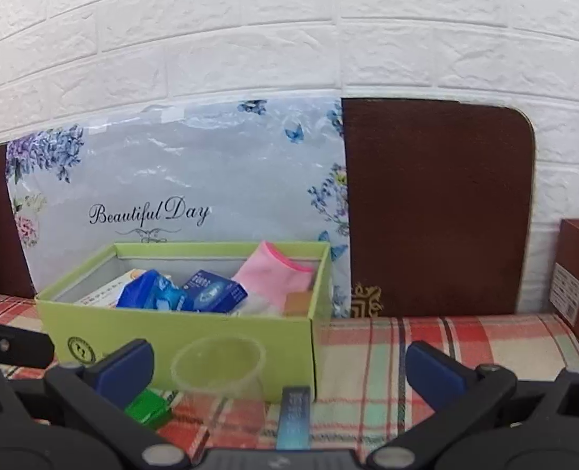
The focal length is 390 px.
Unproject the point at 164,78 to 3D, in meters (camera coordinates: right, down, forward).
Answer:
(-0.147, -0.188, 0.428)

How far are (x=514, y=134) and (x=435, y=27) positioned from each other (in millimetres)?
142

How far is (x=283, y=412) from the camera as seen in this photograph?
26.2 centimetres

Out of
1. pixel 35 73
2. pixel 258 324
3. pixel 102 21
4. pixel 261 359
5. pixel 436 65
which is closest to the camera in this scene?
pixel 261 359

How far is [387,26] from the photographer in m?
0.373

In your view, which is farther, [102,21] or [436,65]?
[102,21]

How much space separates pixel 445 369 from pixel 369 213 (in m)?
0.321

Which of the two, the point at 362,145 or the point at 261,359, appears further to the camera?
the point at 362,145

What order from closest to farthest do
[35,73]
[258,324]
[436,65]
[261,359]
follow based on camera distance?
[261,359], [258,324], [436,65], [35,73]

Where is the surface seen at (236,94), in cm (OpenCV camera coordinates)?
(-5.9, -15.9, 42.2)

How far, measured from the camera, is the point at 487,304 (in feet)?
1.377

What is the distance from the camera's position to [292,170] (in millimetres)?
414

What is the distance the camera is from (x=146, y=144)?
43.1 centimetres

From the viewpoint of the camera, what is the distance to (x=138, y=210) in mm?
456

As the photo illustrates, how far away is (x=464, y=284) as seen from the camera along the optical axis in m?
0.418

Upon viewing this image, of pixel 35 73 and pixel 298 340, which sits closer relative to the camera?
pixel 298 340

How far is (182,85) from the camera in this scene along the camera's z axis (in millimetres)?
428

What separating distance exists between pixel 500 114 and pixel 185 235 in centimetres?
38.1

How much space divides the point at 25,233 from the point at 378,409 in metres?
0.535

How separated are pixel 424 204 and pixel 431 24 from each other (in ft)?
0.652

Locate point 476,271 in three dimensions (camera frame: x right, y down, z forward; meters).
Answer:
(0.212, 0.040, 0.411)

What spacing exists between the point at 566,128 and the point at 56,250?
2.262ft

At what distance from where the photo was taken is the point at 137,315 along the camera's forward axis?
1.002 ft
